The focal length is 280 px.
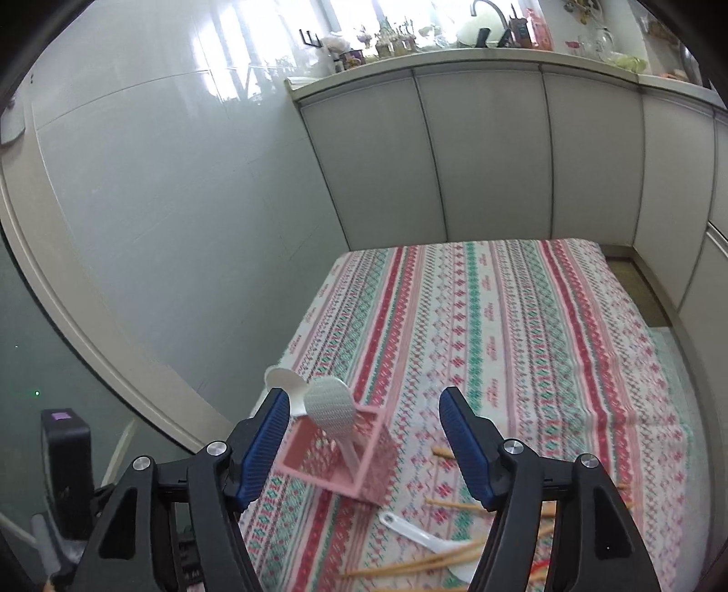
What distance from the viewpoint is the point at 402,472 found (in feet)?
0.867

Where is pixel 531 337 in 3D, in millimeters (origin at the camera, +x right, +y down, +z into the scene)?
(231, 25, 343)

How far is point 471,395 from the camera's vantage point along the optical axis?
312 mm

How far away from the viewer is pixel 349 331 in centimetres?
45.1

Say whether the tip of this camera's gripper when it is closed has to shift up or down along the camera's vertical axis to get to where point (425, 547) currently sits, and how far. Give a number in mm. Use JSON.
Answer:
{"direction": "down", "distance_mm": 181}

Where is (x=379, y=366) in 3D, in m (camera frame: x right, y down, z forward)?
(0.019, 0.064, 0.384)

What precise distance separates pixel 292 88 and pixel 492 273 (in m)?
0.863

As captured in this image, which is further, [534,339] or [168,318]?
[168,318]

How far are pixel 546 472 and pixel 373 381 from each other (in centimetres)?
31.3

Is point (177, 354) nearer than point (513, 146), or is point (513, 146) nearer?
point (177, 354)

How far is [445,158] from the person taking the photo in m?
0.774

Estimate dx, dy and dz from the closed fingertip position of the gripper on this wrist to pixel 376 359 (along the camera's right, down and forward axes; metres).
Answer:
(0.015, 0.019, 0.265)

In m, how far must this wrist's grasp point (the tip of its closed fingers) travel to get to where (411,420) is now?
0.199

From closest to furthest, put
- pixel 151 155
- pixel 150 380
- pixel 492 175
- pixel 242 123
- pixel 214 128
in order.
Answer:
pixel 150 380
pixel 151 155
pixel 214 128
pixel 242 123
pixel 492 175

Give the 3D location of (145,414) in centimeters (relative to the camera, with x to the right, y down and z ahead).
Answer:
(-28.1, 12.0, 26.1)

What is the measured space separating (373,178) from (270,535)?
99.8cm

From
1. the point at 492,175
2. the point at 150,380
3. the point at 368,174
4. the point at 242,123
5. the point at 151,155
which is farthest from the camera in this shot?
the point at 368,174

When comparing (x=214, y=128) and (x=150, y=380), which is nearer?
(x=150, y=380)

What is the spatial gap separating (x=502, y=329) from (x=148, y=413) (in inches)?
19.62

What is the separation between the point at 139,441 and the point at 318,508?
0.834 ft

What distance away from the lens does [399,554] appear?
0.652 ft

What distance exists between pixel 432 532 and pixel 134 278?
55.1cm

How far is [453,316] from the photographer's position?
1.355 ft

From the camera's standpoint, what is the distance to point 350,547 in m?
0.214

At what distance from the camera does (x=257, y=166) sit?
619 millimetres

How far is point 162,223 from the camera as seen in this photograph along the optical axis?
0.393 m

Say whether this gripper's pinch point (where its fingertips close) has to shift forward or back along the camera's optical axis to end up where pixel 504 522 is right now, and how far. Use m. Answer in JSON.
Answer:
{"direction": "back", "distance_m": 0.085}
